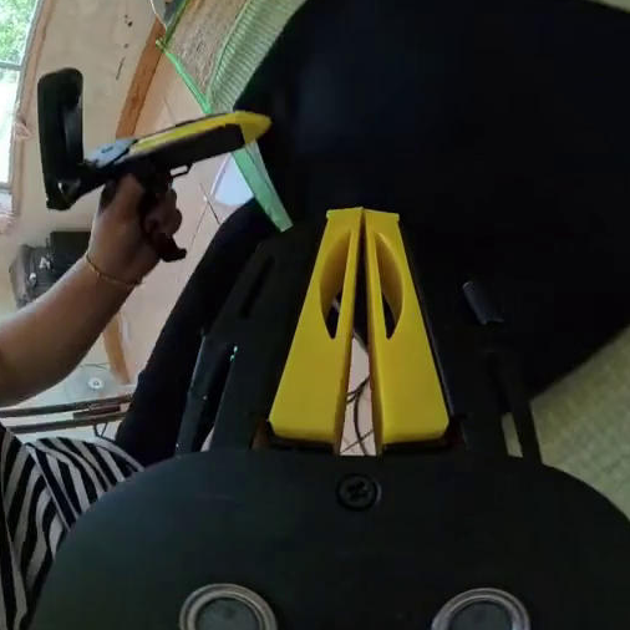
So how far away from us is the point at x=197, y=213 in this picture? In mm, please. 1550
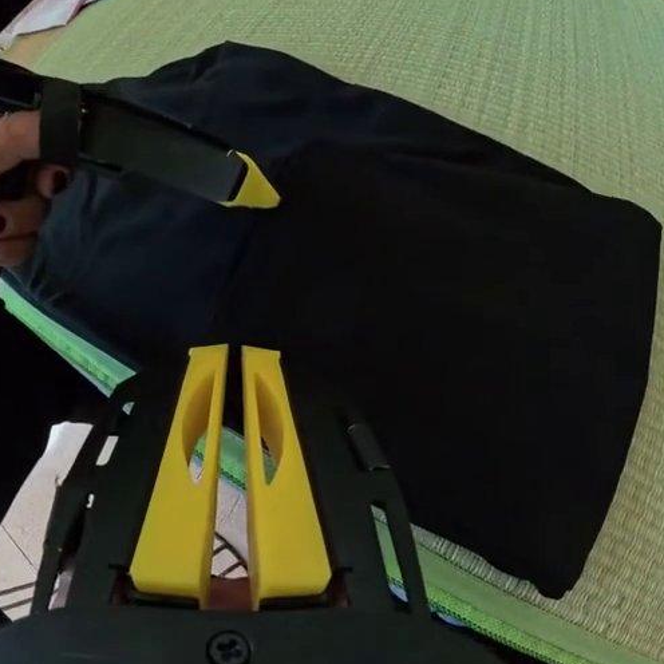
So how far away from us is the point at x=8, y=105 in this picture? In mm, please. 87
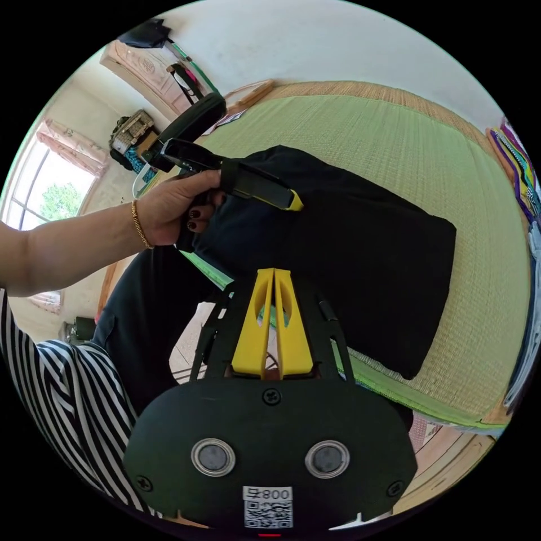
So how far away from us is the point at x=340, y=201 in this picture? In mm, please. 195
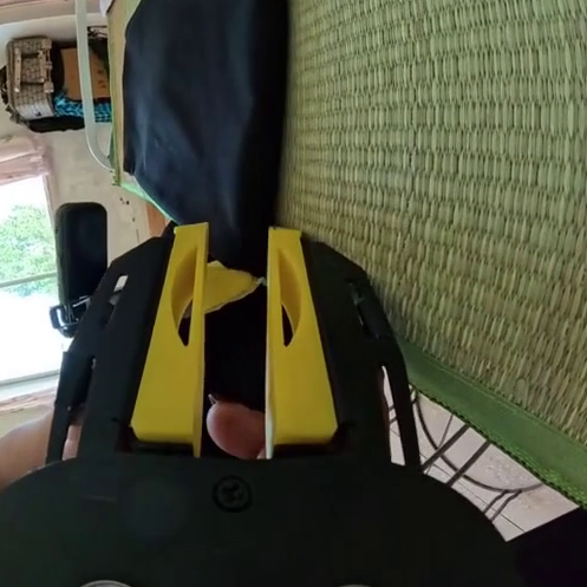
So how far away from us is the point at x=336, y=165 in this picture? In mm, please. 131
